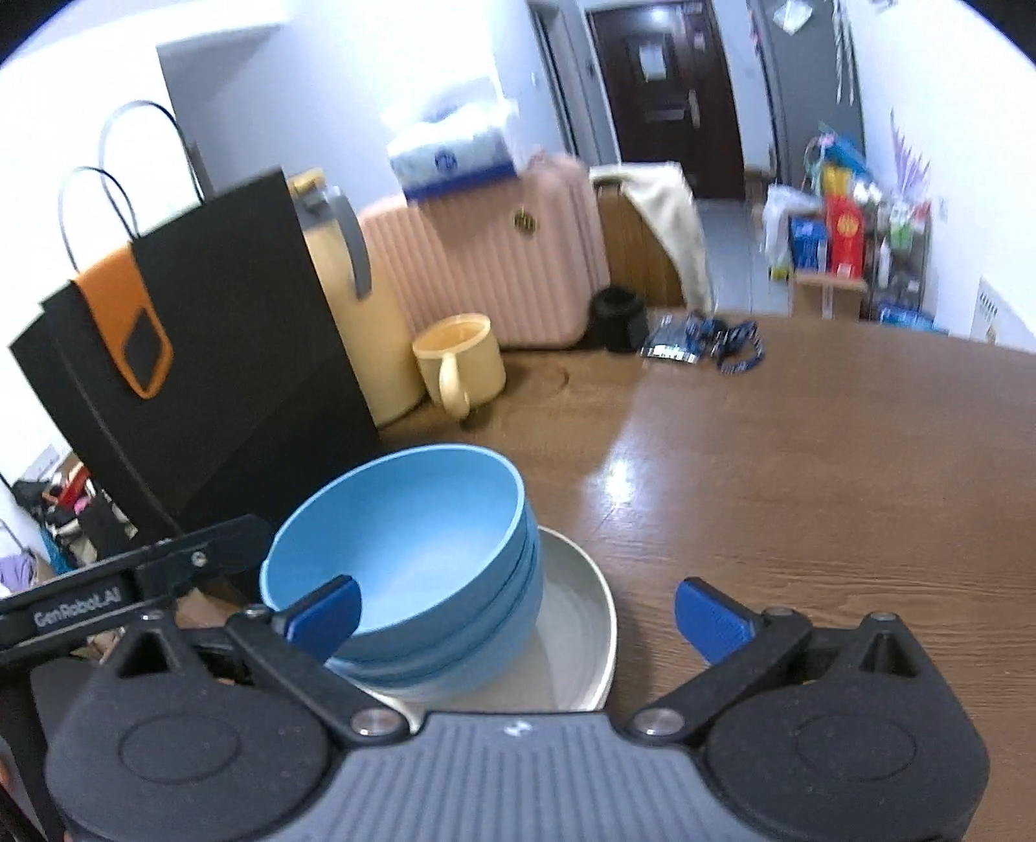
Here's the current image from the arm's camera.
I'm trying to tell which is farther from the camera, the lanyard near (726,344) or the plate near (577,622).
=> The lanyard.
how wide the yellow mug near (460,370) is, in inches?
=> 3.8 inches.
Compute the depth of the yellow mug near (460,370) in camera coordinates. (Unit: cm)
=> 52.5 centimeters.
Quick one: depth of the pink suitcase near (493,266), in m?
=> 0.548 meters.
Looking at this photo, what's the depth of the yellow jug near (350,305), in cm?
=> 47.9 centimeters.
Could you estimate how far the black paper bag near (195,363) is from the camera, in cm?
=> 31.2 centimeters.
